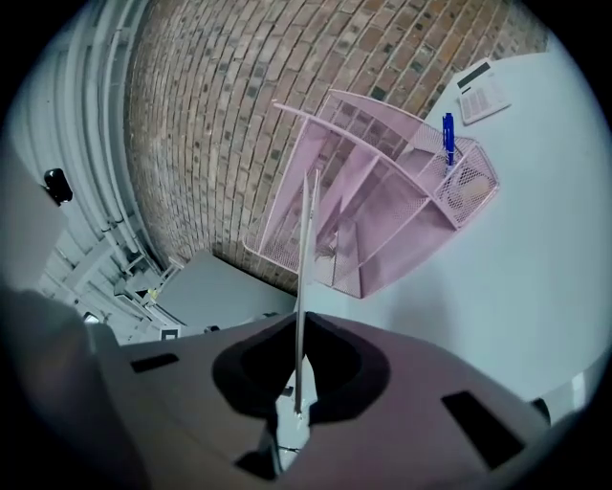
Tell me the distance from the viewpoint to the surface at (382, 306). 24.1 centimetres
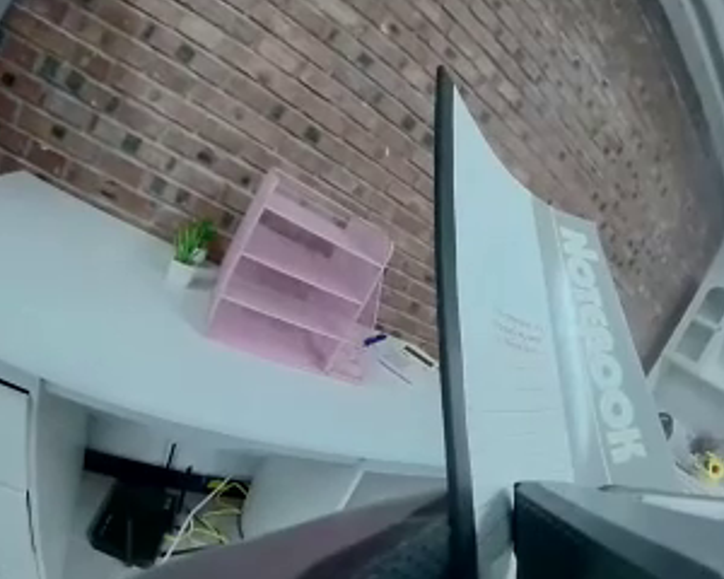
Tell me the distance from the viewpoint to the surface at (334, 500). 65.7 centimetres
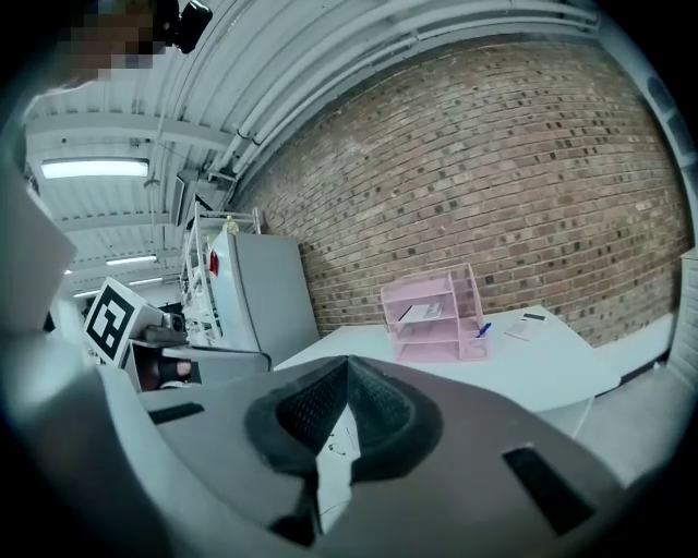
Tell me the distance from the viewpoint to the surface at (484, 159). 57.7 centimetres
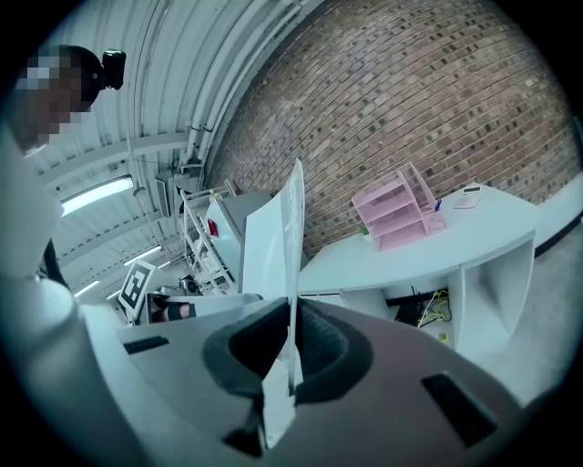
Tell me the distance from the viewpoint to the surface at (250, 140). 124.6 centimetres
